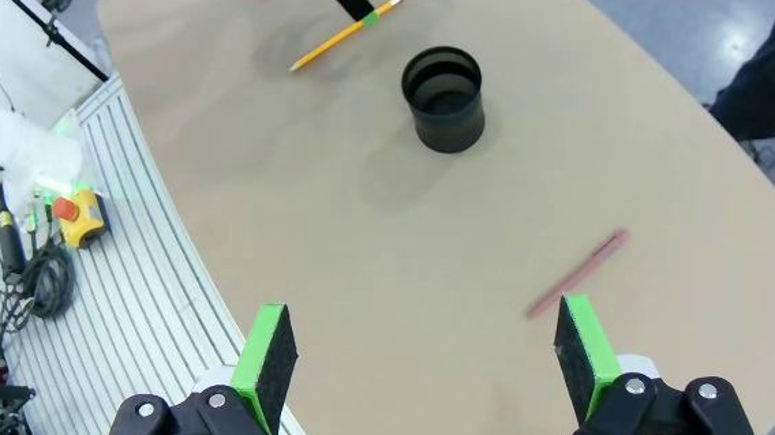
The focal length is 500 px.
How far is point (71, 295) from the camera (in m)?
0.74
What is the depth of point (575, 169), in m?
0.54
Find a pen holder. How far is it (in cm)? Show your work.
Position in the image: (442, 77)
Edges: (439, 46), (446, 151)
Apparent size = sqrt((446 - 439)^2 + (151 - 46)^2) = 105 px
Real size: about 11.6 cm
Depth = focal length * real size / apparent size = 500 * 11.6 / 105 = 55.2 cm
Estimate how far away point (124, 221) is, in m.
0.78
